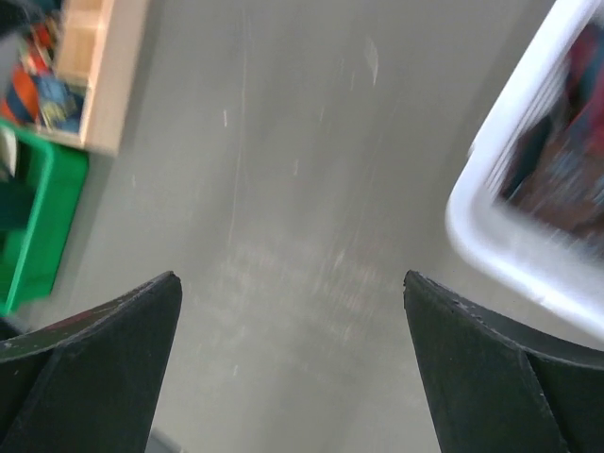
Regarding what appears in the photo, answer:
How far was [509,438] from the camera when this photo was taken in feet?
0.254

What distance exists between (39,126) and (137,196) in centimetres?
15.1

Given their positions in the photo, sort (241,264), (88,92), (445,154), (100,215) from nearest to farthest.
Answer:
(445,154)
(241,264)
(88,92)
(100,215)

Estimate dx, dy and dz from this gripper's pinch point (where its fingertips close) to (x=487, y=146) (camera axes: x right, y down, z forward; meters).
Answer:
(0.120, -0.072, 0.082)

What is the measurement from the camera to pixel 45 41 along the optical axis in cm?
47.8

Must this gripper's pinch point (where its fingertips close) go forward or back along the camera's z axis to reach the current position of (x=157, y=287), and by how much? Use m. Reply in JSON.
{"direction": "back", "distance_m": 0.025}

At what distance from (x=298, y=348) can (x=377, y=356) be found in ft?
0.273

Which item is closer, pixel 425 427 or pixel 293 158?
pixel 425 427

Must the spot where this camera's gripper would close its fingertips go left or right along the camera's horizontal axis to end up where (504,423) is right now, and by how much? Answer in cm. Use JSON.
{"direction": "right", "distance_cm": 4.7}

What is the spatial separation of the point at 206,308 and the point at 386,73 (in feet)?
1.070

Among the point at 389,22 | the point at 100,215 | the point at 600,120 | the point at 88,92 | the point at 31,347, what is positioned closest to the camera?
the point at 31,347

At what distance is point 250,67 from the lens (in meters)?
0.425

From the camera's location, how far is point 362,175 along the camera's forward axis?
0.371 meters

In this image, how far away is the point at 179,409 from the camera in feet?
1.482

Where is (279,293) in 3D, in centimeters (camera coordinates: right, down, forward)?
(-2.4, 7.0, 40.3)

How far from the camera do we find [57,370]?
0.236 ft

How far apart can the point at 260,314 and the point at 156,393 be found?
291 millimetres

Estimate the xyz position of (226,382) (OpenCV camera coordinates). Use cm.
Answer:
(-8.8, 17.7, 42.6)

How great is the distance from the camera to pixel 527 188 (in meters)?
0.304

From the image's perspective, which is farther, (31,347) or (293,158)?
(293,158)

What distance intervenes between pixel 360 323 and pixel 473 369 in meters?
0.281

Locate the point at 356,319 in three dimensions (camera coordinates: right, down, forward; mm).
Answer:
(54, 90, 369)

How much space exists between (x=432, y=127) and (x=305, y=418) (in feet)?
1.049

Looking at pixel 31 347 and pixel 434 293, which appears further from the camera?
pixel 434 293

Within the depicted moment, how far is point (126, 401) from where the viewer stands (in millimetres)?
101

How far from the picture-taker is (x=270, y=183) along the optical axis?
41.1cm

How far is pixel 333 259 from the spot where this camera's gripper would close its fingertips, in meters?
0.234
